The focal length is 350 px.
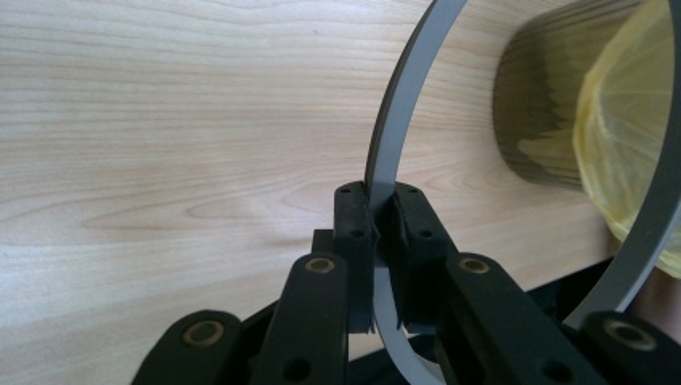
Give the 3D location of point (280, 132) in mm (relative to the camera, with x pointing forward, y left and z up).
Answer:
(226, 39, 40)

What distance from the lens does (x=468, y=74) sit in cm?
30.2

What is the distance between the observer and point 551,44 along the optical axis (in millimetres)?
309

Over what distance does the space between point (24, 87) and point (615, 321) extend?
0.231 meters

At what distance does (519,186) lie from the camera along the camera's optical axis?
36.7cm

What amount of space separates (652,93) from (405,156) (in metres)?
0.160

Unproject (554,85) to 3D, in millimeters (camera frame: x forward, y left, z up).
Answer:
(306, -190, 95)

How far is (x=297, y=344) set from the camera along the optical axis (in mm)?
52

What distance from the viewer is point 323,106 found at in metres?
0.238

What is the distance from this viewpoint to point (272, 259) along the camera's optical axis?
23.7 centimetres

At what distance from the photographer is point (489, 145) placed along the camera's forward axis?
1.087ft

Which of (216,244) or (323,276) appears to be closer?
(323,276)

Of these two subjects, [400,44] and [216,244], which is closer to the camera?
[216,244]

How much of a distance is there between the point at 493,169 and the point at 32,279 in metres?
0.355

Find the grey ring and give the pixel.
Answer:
(394, 151)

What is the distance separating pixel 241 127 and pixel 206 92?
28mm

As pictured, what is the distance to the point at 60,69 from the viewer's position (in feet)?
0.548

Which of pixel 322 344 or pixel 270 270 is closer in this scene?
pixel 322 344

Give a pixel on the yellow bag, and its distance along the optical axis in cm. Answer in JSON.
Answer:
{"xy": [627, 127], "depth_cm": 22.8}
